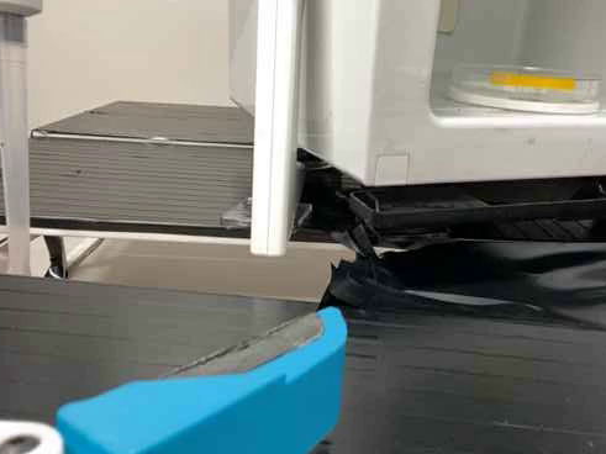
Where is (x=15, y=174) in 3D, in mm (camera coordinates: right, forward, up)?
(-158, 319, 29)

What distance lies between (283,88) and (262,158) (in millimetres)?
40

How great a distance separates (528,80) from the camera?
1.093ft

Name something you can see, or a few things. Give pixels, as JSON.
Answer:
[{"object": "white cabinet", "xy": [348, 62]}]

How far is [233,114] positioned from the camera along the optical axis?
2.660 ft

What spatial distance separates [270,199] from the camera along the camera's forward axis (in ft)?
1.026

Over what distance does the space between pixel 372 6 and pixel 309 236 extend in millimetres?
152

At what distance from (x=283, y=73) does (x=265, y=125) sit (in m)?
0.030

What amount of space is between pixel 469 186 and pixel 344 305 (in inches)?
4.79

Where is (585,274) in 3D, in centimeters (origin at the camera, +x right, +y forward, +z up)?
(17.1, 32.8, -2.9)

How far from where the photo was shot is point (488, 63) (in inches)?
22.14

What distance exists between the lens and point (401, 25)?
0.274 metres

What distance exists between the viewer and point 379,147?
29.1 cm

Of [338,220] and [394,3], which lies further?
[338,220]

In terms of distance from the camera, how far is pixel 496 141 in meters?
0.308

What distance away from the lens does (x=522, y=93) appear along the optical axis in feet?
1.089
